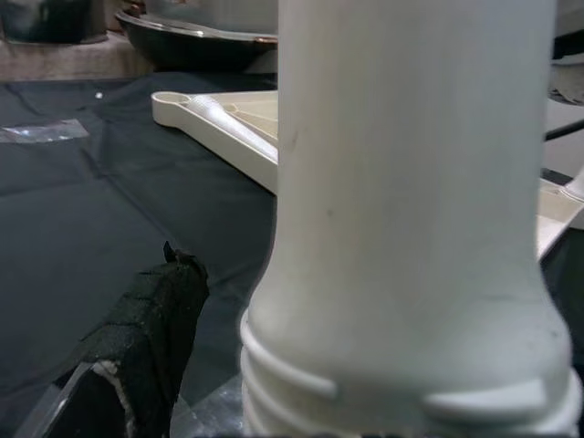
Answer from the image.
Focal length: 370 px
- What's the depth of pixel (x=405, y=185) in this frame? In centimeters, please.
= 7
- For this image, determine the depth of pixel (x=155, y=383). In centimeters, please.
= 7
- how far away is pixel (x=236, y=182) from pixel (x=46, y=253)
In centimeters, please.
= 21
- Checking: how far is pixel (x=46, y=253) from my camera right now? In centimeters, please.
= 27
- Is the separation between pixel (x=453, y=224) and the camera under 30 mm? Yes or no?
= no
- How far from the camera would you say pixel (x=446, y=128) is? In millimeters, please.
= 71
